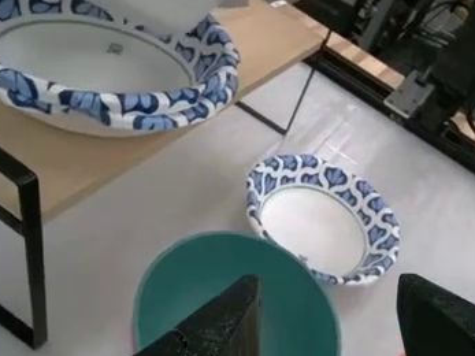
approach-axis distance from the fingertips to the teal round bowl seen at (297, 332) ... 20.3 cm
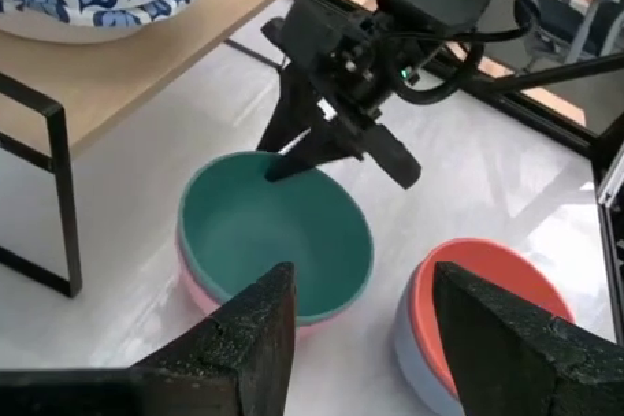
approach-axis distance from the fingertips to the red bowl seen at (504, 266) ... 25.3 cm
